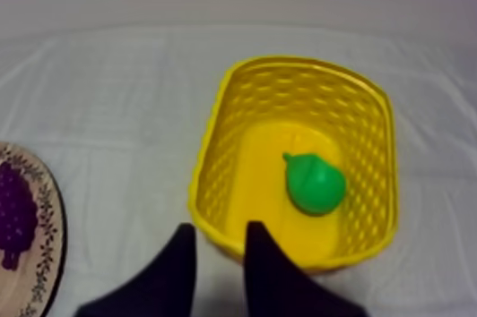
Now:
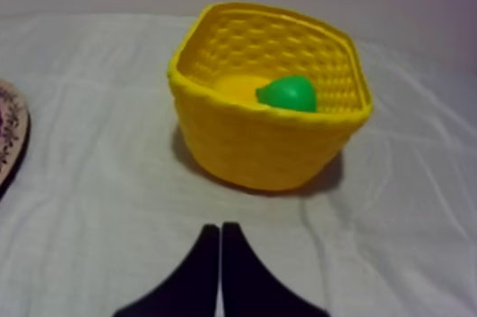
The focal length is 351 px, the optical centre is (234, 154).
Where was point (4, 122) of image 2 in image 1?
[38, 208]
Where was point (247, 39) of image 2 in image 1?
[274, 89]
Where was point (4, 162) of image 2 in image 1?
[51, 260]
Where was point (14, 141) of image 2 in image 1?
[54, 233]
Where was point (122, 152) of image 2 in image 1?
[157, 237]
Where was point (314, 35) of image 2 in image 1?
[348, 85]
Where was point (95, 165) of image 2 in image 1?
[134, 253]
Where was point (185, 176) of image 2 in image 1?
[218, 262]
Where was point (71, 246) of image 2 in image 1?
out of view
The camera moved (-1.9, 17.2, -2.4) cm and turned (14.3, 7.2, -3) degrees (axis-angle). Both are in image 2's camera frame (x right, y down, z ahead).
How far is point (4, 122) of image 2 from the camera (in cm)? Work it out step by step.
Same point in image 1: (38, 208)
Lens distortion: too large to triangulate
Estimated depth ≈ 33.5 cm
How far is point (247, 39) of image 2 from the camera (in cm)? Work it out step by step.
Same point in image 1: (274, 89)
Lens distortion: too large to triangulate
Estimated depth ≈ 42.7 cm
